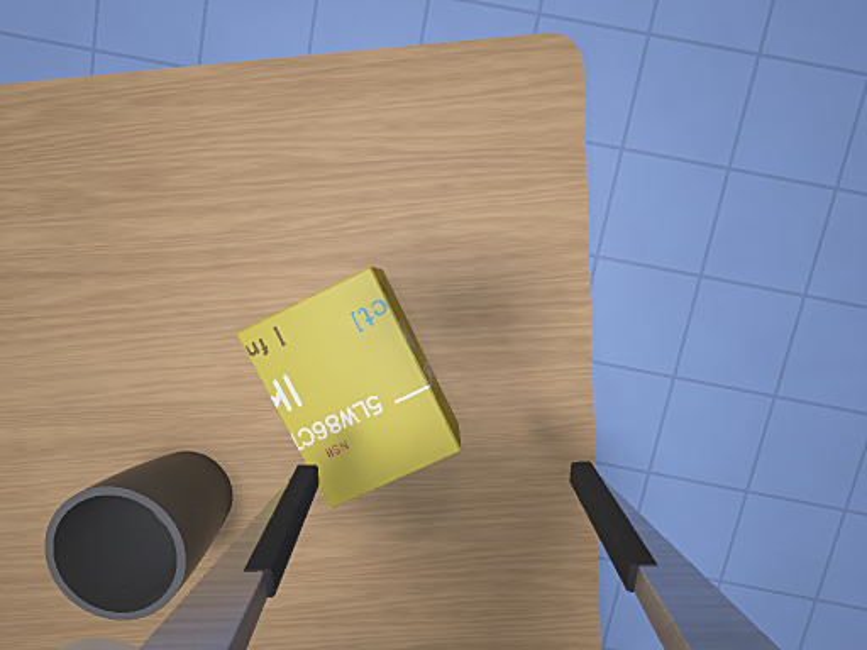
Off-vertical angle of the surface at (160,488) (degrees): 3 deg
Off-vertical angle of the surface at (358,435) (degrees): 90 deg
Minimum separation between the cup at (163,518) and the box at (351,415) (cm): 5 cm
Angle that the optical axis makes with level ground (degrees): 84 deg
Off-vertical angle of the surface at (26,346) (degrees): 90 deg
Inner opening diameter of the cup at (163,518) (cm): 5 cm
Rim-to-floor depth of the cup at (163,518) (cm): 5 cm
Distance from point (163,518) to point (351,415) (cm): 9 cm
